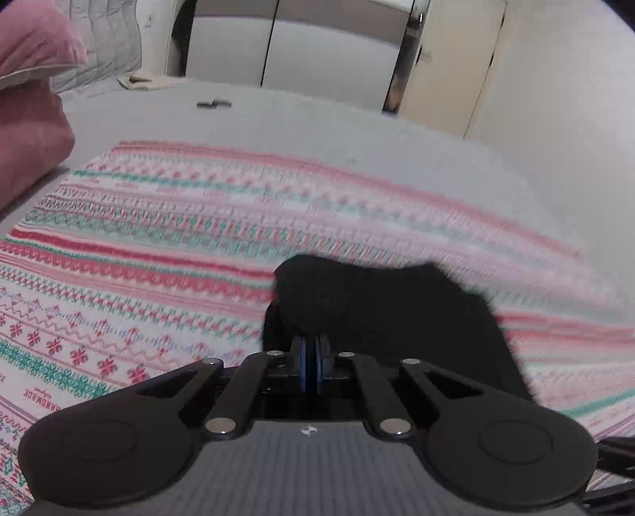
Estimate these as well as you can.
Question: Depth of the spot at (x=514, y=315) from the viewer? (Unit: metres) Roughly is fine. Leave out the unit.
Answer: 0.32

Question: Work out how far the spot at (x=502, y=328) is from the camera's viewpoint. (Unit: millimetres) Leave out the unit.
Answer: 293

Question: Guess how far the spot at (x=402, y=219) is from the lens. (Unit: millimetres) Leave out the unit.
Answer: 433

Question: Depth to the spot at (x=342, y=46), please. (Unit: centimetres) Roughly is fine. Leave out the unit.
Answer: 152

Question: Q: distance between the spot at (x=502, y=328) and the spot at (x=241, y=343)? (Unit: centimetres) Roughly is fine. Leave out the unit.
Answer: 29

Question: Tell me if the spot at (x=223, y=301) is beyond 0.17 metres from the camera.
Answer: yes

